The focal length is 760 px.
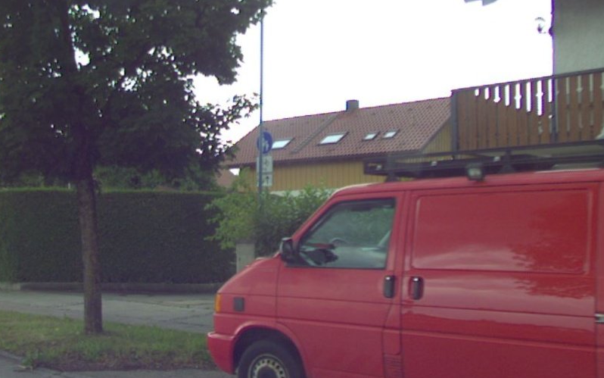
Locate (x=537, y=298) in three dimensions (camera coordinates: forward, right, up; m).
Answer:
(4.90, 1.40, -0.65)

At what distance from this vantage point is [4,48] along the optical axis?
904cm

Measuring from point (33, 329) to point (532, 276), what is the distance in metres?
7.11

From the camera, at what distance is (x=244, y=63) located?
8.92m

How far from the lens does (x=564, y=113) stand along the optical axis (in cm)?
1379

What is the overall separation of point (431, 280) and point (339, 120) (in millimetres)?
36039

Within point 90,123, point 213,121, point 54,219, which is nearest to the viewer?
point 90,123

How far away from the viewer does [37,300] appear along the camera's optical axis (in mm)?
14429

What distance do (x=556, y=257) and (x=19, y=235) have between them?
13442 mm

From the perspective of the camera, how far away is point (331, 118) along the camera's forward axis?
137 ft

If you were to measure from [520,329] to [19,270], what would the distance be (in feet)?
44.0

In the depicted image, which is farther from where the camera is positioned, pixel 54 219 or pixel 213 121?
pixel 54 219

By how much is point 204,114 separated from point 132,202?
7.29 meters

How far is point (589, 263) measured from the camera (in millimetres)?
4797

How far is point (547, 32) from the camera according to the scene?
15408 millimetres

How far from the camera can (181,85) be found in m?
9.03

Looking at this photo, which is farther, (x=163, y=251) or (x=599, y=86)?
(x=163, y=251)

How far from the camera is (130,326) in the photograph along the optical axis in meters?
10.1

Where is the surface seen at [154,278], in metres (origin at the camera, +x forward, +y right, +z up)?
(16.47, -3.28, -1.92)

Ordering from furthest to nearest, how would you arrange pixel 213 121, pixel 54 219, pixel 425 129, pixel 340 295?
pixel 425 129 → pixel 54 219 → pixel 213 121 → pixel 340 295

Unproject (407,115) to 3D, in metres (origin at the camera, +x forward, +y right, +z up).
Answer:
(38.69, 5.02, 3.49)

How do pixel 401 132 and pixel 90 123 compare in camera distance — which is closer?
pixel 90 123

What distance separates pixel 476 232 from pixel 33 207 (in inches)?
508
